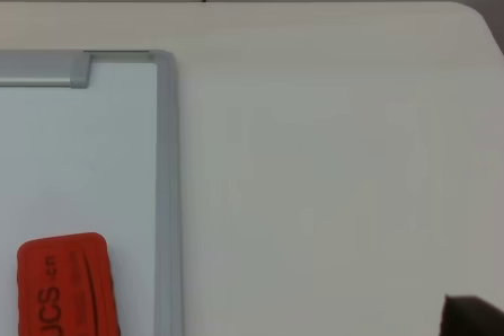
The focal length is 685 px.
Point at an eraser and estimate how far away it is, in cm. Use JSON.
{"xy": [66, 321], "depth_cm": 38.0}
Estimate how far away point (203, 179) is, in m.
0.49
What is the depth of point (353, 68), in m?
0.58
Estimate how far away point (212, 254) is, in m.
0.45
